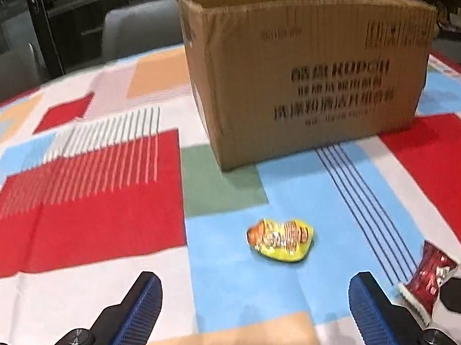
The width of the yellow snack is 2.7 cm.
Between the red candy wrapper and the cardboard box, the nearer to the camera turns out to be the red candy wrapper.
The estimate for the length of the yellow snack is 4.5 cm.
The direct distance between the cardboard box at pixel x=296, y=65 and the yellow snack at pixel x=279, y=240 works out to 13.7 cm.
From where the picture was taken, the yellow snack is about 21.1 cm away.
